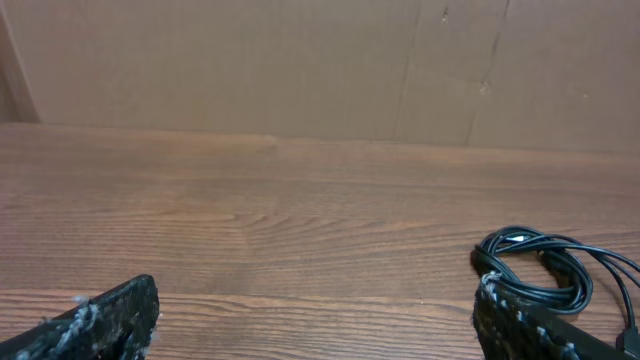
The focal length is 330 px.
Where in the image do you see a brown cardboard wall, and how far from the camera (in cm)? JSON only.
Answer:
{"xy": [300, 60], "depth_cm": 55.8}

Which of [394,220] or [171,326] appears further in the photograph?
[394,220]

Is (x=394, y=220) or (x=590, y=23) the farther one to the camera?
(x=590, y=23)

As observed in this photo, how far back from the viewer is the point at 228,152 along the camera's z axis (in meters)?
0.548

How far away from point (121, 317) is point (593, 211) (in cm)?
57.5

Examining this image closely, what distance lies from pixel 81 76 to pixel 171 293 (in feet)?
1.594

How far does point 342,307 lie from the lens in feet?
0.961

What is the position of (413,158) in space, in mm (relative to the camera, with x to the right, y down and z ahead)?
(161, -38, 567)

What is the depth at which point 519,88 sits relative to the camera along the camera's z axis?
0.588 metres

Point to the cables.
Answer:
(540, 270)

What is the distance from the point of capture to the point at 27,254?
0.324m

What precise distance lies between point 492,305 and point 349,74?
0.532 metres

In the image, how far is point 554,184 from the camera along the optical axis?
518 millimetres

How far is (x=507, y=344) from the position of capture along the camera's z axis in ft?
0.264

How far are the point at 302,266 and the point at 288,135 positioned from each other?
0.341 m

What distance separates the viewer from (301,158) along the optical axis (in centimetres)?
54.1

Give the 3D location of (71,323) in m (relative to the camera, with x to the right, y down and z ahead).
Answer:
(-0.050, 0.029, 0.064)

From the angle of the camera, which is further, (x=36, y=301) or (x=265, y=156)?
(x=265, y=156)

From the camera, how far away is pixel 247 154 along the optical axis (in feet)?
1.785
